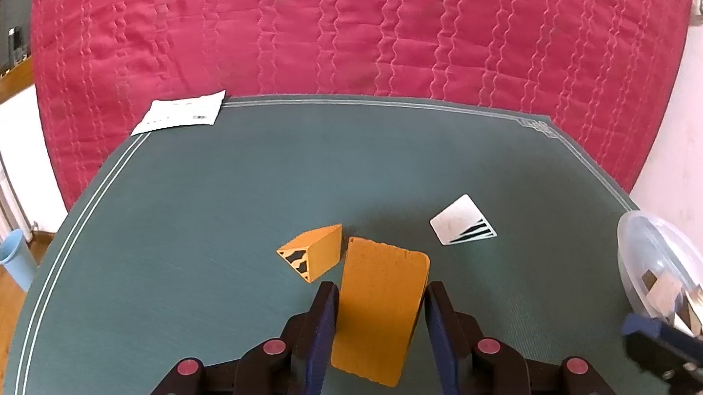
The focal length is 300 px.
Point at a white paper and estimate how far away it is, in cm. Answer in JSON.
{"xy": [180, 112], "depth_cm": 37.2}
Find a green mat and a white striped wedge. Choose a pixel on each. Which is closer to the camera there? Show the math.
Green mat: pixel (188, 259), depth ~ 20.0 cm
White striped wedge: pixel (463, 227), depth ~ 24.5 cm
Depths: 20.0 < 24.5
Closer: green mat
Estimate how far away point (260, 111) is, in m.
0.405
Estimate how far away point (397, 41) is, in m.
0.444
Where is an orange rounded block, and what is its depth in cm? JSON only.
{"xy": [378, 317], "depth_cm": 10.9}
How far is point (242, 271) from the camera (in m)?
0.202
